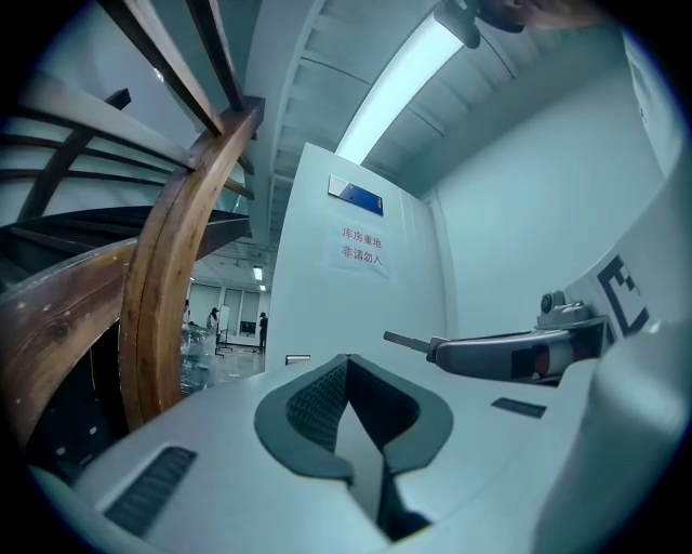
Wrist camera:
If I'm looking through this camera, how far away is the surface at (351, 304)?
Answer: ~55.1 centimeters
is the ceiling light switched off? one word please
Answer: no
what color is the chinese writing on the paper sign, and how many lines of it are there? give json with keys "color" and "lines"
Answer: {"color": "red", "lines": 2}
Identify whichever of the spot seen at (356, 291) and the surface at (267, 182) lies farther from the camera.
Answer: the surface at (267, 182)
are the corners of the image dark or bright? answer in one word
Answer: dark
